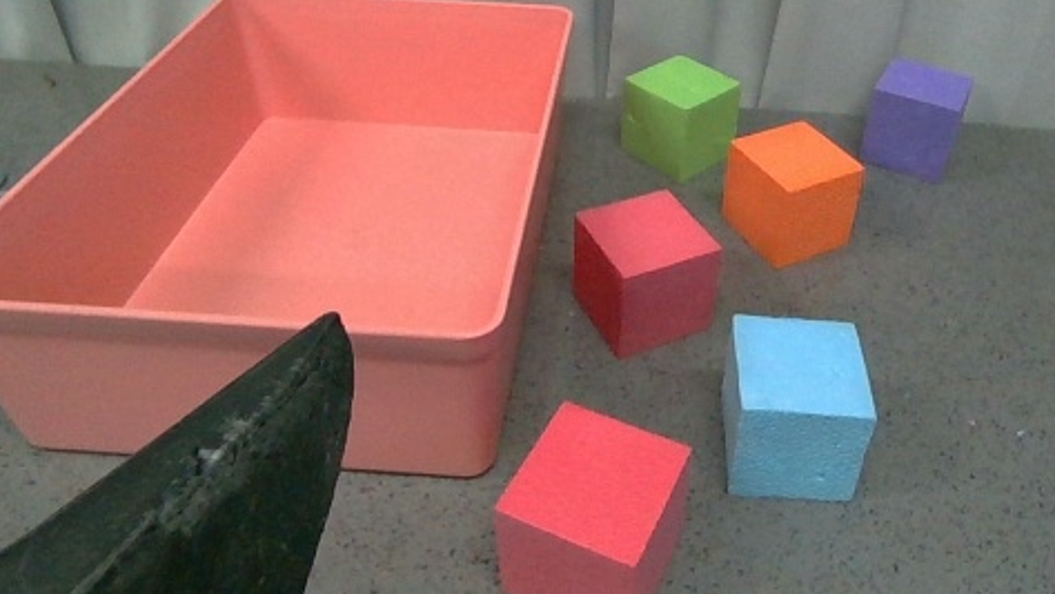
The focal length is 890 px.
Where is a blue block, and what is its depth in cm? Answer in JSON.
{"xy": [797, 397], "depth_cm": 38.8}
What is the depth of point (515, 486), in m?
0.344
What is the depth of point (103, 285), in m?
0.474
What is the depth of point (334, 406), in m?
0.095
